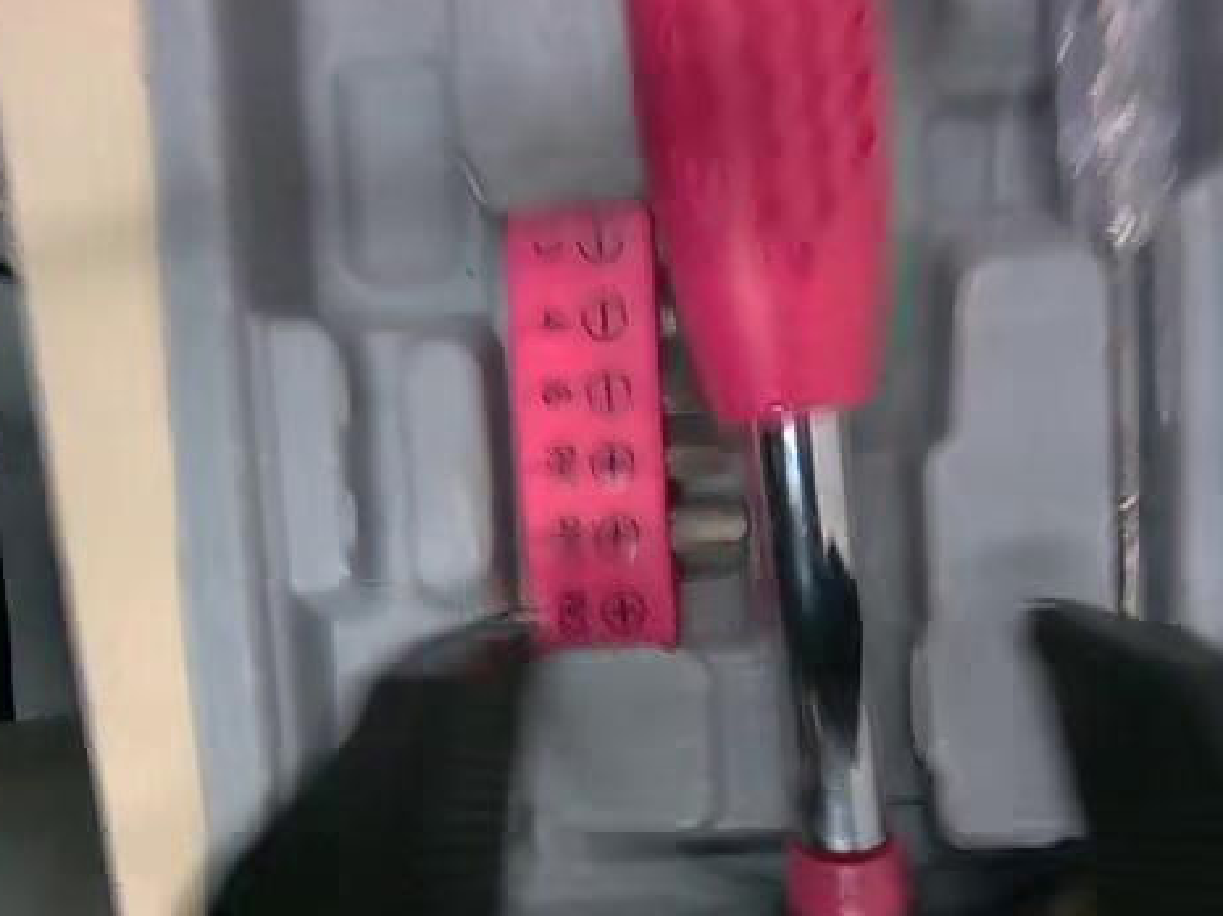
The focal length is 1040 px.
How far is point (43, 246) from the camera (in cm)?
13.3
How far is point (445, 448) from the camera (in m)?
0.12
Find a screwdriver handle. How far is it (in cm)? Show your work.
Position in the image: (756, 3)
Opposite edges: (649, 167), (887, 141)
Apparent size = sqrt((887 - 649)^2 + (167 - 141)^2) = 239 px
Real size ≈ 2.3 cm
Depth = focal length * real size / apparent size = 1040 * 2.3 / 239 = 10.0 cm
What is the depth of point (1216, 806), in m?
0.07
